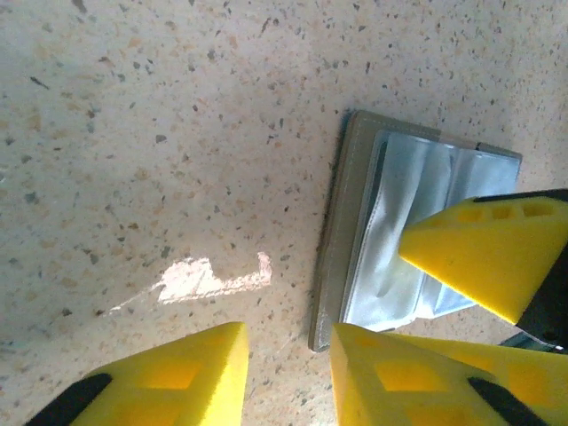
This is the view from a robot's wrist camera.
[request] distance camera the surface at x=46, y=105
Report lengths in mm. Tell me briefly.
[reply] Along the camera's viewing axis, the surface at x=46, y=105 is 83 mm out.
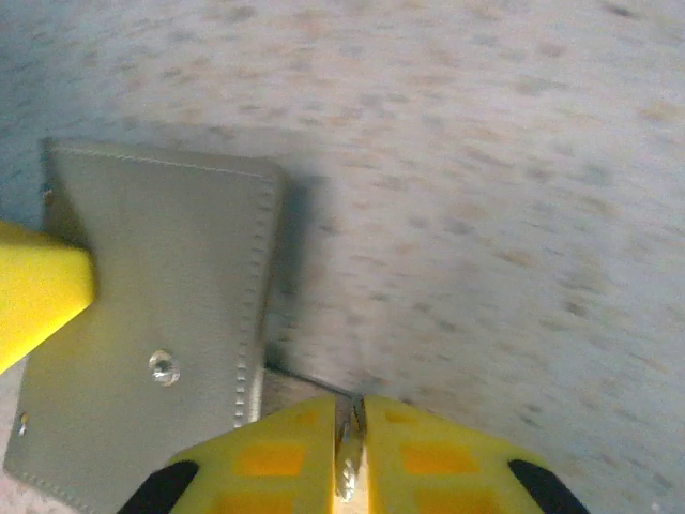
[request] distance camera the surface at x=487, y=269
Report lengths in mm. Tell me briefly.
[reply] Along the camera's viewing axis, the surface at x=487, y=269 is 87 mm out.
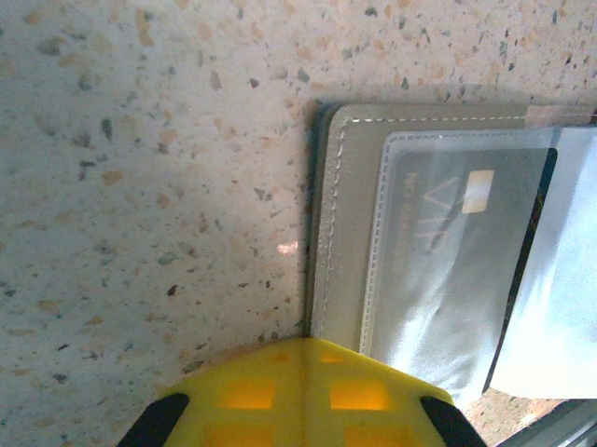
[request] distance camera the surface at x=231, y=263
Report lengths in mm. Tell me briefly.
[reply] Along the camera's viewing axis, the surface at x=231, y=263 is 75 mm out.
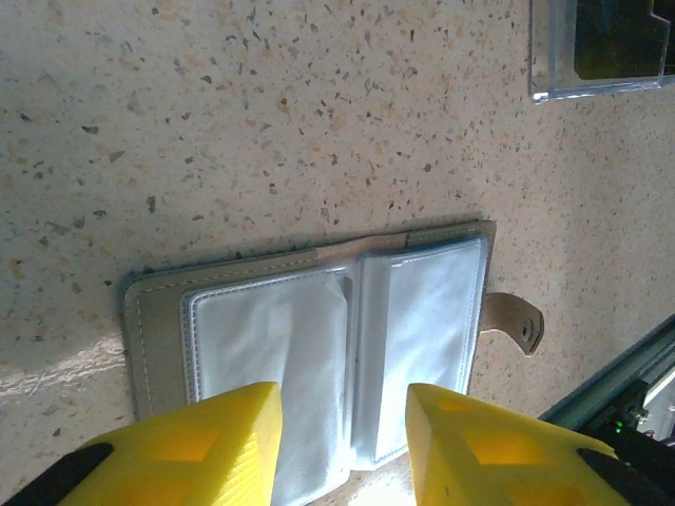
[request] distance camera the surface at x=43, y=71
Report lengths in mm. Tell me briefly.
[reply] Along the camera's viewing axis, the surface at x=43, y=71 is 87 mm out.
